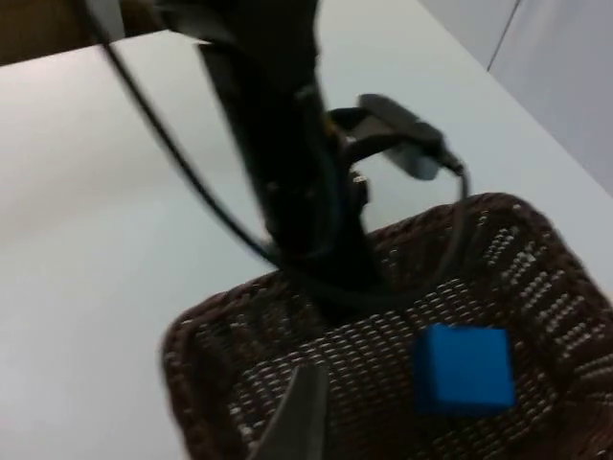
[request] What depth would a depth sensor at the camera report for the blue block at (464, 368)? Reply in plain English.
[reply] I'd say 17.1 inches.
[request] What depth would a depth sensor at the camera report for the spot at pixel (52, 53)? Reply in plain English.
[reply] I'd say 66.0 inches.
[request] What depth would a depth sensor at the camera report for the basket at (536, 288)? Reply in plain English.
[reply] I'd say 19.9 inches.
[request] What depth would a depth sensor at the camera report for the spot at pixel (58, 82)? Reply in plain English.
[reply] I'd say 25.4 inches.
